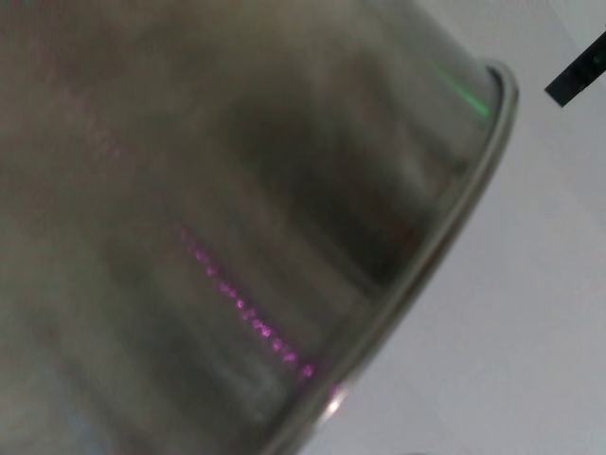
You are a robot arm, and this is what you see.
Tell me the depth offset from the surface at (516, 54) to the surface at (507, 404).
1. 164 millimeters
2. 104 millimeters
2

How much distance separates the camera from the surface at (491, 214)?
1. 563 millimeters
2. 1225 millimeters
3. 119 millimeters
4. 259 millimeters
1

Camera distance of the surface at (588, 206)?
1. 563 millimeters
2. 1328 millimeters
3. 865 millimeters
1

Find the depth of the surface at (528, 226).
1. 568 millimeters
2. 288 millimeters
1

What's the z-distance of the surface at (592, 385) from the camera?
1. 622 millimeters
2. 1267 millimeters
1

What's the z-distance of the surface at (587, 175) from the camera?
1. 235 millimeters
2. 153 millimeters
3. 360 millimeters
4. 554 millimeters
4

